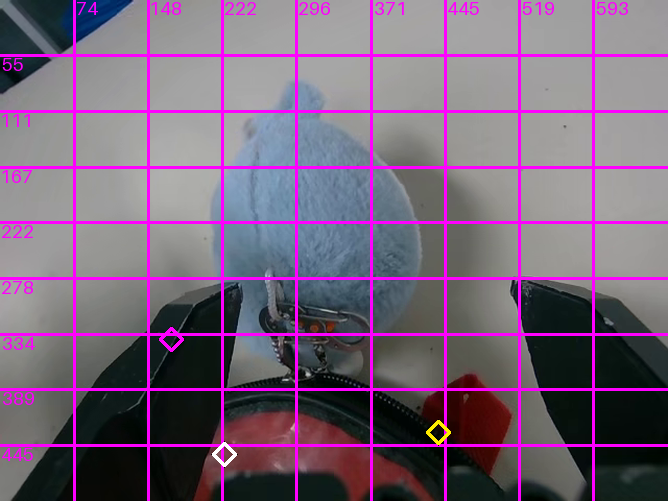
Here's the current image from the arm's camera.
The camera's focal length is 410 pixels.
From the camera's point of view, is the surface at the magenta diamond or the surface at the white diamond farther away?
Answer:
The surface at the white diamond
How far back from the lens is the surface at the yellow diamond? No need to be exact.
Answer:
12 cm
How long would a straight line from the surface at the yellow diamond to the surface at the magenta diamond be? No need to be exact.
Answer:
9 cm
